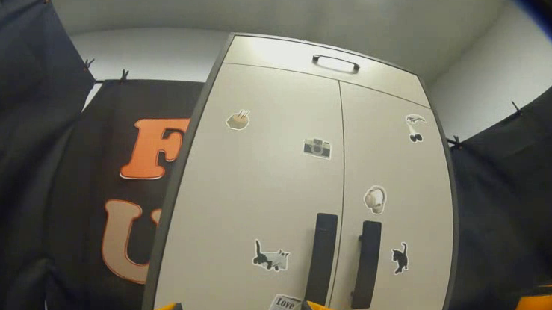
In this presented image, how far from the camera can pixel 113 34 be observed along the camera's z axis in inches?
72.64

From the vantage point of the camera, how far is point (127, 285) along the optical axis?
55.5cm

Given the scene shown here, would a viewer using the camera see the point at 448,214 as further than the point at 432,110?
No

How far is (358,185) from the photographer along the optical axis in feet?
1.227

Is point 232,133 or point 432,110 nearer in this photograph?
point 232,133

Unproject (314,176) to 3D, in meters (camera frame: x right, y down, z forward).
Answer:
(0.061, 0.037, 0.371)

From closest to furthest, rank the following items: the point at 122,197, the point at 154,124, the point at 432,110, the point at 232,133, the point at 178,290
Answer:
1. the point at 178,290
2. the point at 232,133
3. the point at 432,110
4. the point at 122,197
5. the point at 154,124

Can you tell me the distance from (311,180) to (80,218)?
0.793m

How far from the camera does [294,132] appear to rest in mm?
410

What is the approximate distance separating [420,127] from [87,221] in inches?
41.34

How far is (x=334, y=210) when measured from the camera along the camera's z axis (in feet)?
1.136

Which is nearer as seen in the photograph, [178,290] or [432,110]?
[178,290]

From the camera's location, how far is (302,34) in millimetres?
1977

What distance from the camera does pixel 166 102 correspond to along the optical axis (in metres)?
0.949

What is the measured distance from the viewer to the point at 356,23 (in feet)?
5.634

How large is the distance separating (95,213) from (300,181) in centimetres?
73.9

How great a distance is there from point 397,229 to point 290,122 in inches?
10.95

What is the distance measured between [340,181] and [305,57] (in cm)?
36.4

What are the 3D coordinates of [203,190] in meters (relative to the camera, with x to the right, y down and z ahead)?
(-0.106, 0.057, 0.335)

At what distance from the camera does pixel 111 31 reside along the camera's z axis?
186.7 cm

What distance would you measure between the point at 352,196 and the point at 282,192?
0.372 ft

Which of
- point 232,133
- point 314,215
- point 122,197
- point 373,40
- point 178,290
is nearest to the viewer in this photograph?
point 178,290

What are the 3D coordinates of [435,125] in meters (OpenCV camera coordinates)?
(0.384, -0.098, 0.481)
